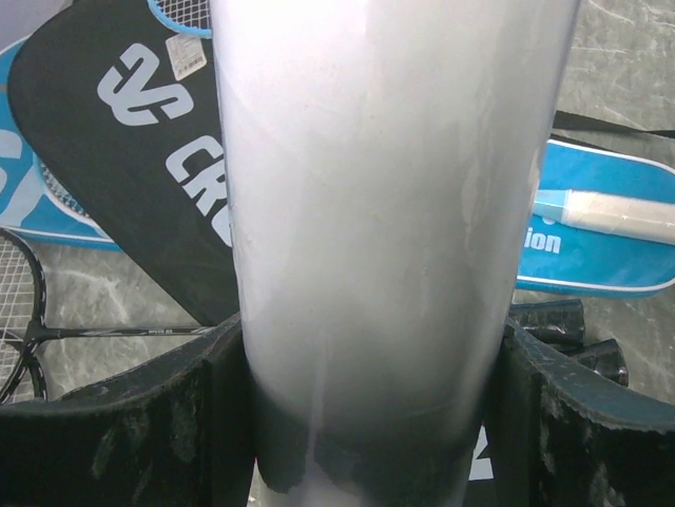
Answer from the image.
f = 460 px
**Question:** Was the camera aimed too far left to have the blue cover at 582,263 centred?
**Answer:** yes

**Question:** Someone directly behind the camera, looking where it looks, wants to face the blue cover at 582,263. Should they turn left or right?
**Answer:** right

